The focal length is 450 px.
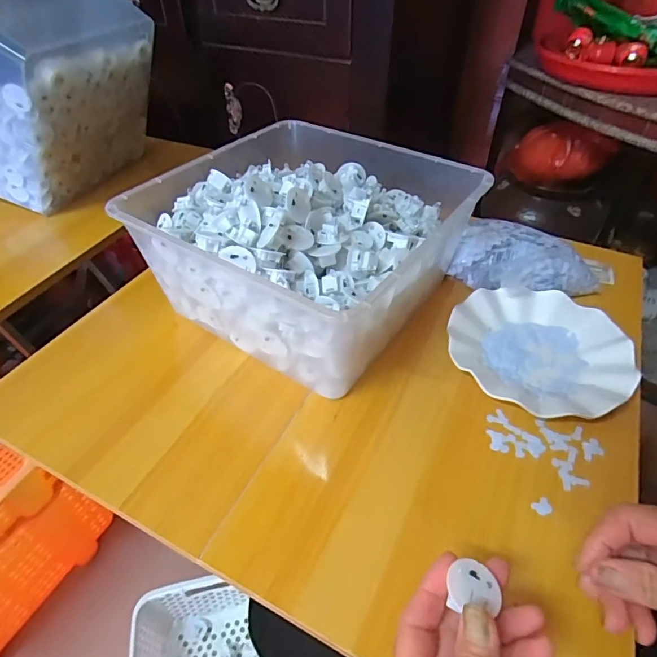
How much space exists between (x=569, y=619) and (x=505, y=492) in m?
0.094

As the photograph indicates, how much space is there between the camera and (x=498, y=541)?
0.350 metres

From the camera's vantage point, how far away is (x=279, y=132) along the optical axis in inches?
23.86

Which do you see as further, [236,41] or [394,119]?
[394,119]

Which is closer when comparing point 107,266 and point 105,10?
point 105,10

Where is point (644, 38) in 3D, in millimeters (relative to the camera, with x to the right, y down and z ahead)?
(598, -549, 854)

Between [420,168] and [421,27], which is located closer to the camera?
[420,168]

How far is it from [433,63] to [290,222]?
851mm

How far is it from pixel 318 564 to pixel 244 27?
2.680ft

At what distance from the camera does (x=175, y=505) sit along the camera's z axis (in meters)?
0.385

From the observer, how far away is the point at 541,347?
1.630 feet

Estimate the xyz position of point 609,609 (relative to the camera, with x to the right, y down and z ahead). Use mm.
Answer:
(175, 175, 281)

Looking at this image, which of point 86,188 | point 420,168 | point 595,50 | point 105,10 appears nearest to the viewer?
point 420,168

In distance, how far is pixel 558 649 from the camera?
0.307 metres

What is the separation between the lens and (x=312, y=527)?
36.0cm

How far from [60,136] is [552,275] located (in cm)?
69.1

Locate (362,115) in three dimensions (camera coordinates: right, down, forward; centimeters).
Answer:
(8.6, -53.6, 113.8)

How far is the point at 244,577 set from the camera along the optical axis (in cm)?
32.9

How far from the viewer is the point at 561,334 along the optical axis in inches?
19.96

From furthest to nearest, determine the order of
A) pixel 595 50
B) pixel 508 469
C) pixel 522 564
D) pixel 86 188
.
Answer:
1. pixel 595 50
2. pixel 86 188
3. pixel 508 469
4. pixel 522 564

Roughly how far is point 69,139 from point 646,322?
130.5 centimetres

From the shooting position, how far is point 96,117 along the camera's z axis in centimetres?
69.4

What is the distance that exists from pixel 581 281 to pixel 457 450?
11.16 inches
